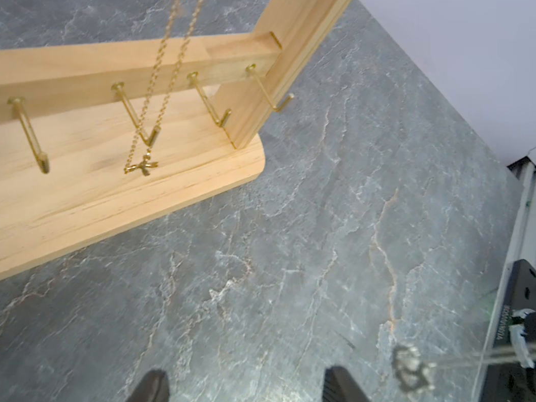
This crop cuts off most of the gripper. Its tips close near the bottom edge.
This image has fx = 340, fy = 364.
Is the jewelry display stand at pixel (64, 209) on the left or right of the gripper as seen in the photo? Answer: left
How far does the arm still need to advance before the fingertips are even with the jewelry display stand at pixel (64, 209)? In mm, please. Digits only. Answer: 106
